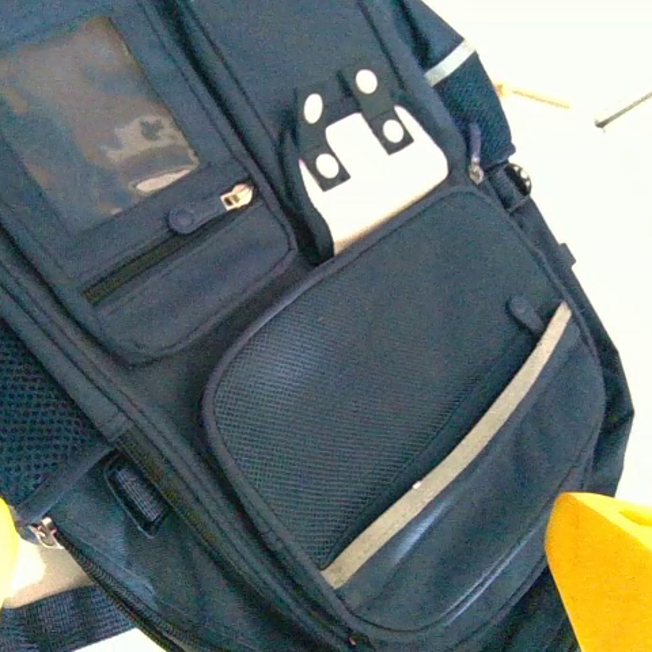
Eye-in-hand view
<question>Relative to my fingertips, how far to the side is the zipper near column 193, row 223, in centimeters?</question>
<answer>left 3.9 cm</answer>
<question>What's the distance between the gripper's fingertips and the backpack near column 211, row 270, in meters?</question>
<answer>about 0.160 m</answer>
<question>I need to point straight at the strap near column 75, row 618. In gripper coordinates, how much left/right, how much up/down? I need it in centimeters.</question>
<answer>left 8.2 cm, down 13.1 cm</answer>
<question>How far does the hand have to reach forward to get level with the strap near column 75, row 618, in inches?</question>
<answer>about 2.7 in</answer>
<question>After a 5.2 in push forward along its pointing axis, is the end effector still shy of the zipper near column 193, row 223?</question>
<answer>yes</answer>
